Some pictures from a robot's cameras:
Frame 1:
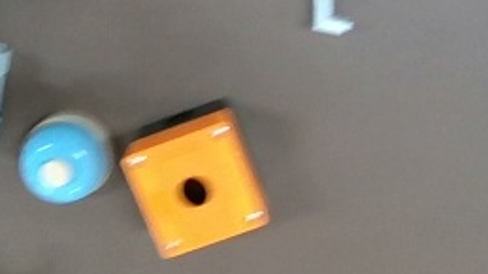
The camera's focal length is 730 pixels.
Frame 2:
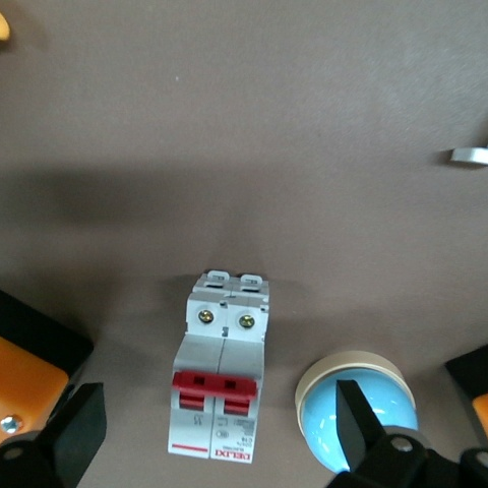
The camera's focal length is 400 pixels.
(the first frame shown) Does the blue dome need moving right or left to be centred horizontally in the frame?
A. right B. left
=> A. right
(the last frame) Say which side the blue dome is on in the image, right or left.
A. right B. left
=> A. right
